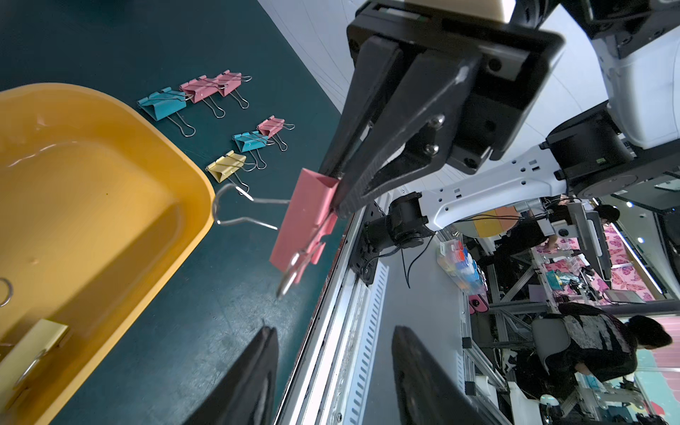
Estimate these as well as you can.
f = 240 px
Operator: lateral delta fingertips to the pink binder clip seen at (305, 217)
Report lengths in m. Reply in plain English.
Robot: Measured left/right from the fingertips, the pink binder clip seen at (305, 217) sits 0.014 metres left.
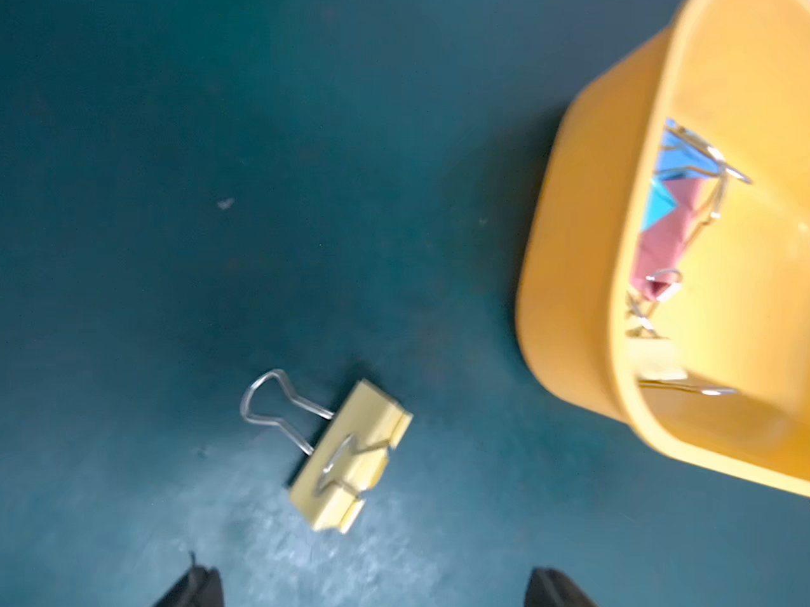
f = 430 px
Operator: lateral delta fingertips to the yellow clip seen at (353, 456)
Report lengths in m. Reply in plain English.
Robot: Measured left/right from the fingertips, the yellow clip seen at (353, 456) sits 0.008 metres left.
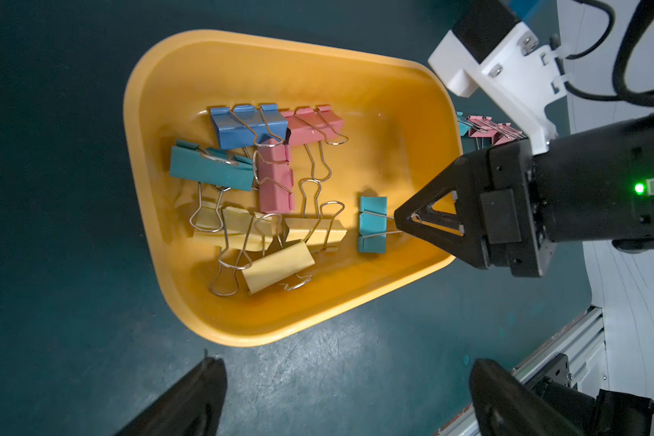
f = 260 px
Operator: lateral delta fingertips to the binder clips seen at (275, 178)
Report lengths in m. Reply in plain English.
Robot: Measured left/right from the fingertips, the binder clips seen at (275, 178) sits 0.055 metres left.
